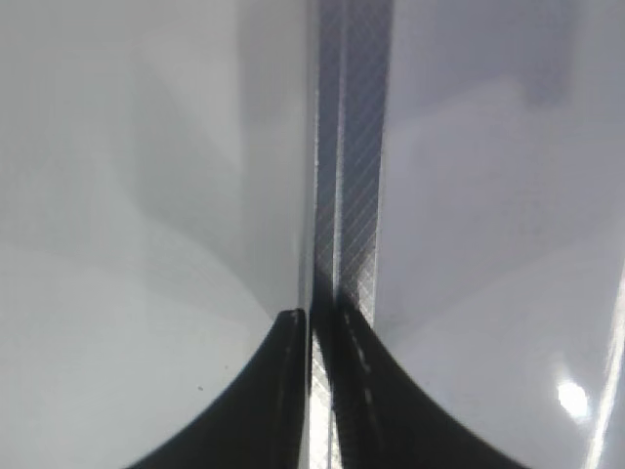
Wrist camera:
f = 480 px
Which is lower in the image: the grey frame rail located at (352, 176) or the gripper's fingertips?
the gripper's fingertips
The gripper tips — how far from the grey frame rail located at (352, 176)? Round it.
roughly 2 in
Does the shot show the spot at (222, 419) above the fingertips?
no
